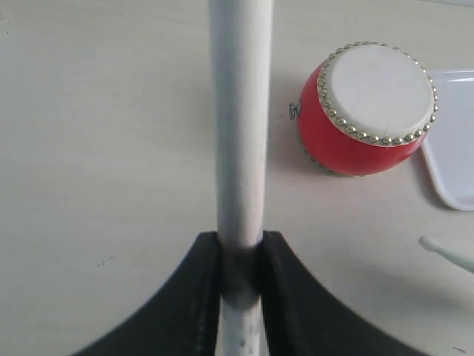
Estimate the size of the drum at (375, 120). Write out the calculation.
Actual size: about 12.8 cm
Opposite edges: (320, 65), (409, 154)
Size in the image = sqrt((409 - 320)^2 + (154 - 65)^2) = 126 px
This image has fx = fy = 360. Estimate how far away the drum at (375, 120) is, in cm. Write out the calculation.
Depth = focal length * actual size / size in the image = 360 * 12.8 / 126 = 36.6 cm
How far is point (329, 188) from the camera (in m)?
0.434
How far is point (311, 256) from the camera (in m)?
0.401
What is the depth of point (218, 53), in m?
0.078
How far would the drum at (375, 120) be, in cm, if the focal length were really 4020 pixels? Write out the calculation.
Depth = focal length * actual size / size in the image = 4020 * 12.8 / 126 = 408.4 cm
